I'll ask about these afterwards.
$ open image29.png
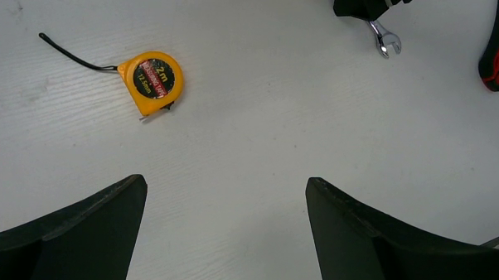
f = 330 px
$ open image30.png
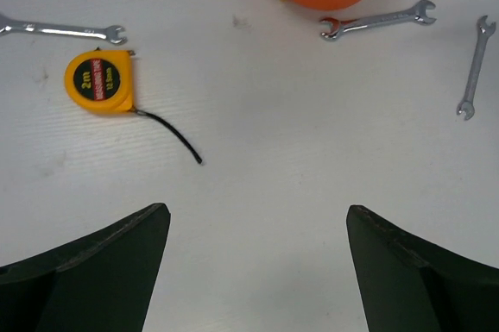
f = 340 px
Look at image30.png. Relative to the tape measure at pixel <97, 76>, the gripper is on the right.
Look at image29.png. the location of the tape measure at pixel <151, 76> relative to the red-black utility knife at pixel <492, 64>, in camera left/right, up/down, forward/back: 39.3 cm left, 3.1 cm down and 7.0 cm back
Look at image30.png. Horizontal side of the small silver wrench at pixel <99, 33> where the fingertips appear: right
